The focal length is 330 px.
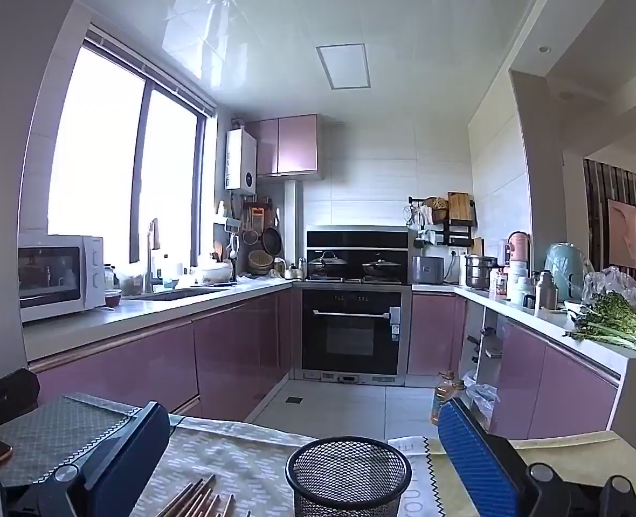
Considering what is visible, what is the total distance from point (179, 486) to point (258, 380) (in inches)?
65.77

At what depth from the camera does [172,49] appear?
1640 mm

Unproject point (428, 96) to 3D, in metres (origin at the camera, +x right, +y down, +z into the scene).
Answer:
(0.880, -1.322, 2.328)

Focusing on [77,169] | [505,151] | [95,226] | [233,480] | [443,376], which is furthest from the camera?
[443,376]

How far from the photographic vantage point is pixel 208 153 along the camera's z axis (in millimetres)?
2461

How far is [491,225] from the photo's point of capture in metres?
2.339

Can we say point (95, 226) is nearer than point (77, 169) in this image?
No

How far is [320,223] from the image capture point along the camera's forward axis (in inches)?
120.12

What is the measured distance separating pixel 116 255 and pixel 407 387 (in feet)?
7.174

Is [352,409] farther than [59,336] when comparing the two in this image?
Yes

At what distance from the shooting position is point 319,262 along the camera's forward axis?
2.657 meters

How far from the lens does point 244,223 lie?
9.388ft

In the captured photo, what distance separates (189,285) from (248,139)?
141.1 centimetres

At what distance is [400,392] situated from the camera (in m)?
2.239

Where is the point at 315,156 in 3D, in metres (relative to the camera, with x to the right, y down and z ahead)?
(-0.019, -0.896, 2.795)

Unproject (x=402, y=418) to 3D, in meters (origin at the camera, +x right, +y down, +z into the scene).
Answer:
(0.540, 0.969, 1.827)

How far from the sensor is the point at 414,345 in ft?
7.712

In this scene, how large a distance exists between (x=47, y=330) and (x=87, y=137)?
1.194 m

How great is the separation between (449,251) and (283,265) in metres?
1.477

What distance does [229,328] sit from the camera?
1511 millimetres

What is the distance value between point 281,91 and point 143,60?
3.645ft

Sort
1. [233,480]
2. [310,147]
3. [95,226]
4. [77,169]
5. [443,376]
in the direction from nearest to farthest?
1. [233,480]
2. [77,169]
3. [95,226]
4. [443,376]
5. [310,147]

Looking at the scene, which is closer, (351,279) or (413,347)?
(413,347)
